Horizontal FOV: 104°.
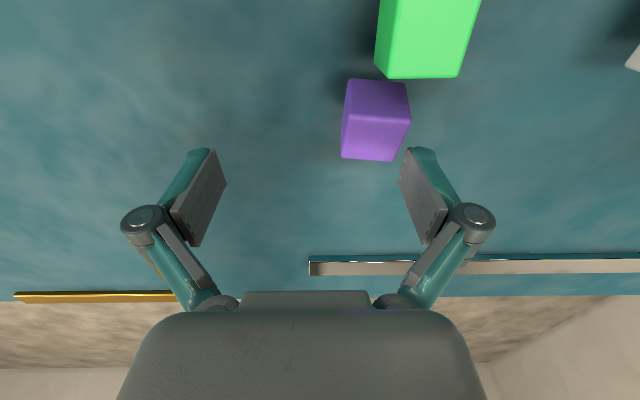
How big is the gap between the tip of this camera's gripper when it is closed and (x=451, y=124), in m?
0.09

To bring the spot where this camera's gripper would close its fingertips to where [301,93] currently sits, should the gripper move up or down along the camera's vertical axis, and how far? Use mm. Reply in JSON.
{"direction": "up", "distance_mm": 42}

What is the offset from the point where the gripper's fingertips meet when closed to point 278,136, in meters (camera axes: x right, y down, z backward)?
(-0.022, -0.022, -0.026)

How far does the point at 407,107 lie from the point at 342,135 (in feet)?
0.10

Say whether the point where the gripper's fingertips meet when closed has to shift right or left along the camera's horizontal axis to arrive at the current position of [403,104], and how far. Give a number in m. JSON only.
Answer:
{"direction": "right", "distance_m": 0.041}

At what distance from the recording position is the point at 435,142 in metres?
0.17

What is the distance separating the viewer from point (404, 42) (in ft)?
0.29

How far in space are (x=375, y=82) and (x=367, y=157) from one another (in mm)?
35

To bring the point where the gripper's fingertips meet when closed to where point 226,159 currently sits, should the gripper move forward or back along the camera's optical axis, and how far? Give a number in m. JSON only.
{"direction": "forward", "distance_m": 0.039}

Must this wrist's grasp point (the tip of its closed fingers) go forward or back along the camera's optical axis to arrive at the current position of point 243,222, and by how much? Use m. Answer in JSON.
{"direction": "forward", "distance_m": 0.086}

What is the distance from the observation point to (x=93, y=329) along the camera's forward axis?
2.62m

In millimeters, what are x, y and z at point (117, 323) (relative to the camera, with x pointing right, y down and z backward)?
(-2032, 1239, -2511)

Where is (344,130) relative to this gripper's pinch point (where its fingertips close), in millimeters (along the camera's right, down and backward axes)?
(16, -13, 20)

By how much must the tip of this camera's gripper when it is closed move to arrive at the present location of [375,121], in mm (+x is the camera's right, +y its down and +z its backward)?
(28, -15, 28)

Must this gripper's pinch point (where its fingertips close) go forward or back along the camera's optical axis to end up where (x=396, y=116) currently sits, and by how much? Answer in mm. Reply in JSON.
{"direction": "back", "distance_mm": 29}

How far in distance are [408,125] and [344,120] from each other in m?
0.03

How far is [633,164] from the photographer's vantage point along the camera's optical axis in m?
0.18

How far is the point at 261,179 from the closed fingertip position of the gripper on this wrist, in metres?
0.07

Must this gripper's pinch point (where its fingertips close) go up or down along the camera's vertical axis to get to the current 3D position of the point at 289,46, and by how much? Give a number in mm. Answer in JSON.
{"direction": "up", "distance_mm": 59}

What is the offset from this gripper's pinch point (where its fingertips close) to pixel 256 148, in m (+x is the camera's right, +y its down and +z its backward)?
(-0.038, -0.016, -0.033)
